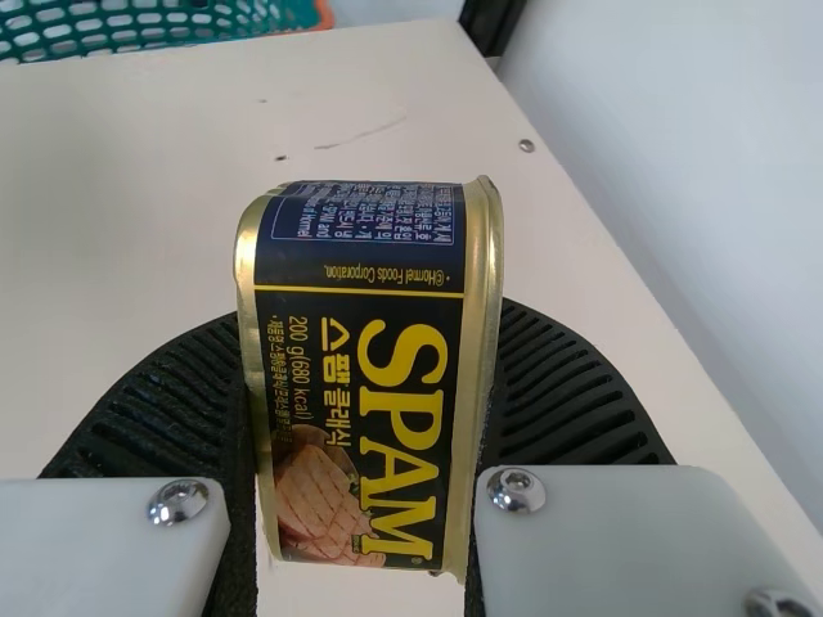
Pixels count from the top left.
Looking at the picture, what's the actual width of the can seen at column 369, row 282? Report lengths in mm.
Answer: Around 45 mm
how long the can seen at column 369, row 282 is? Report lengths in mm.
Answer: Around 79 mm
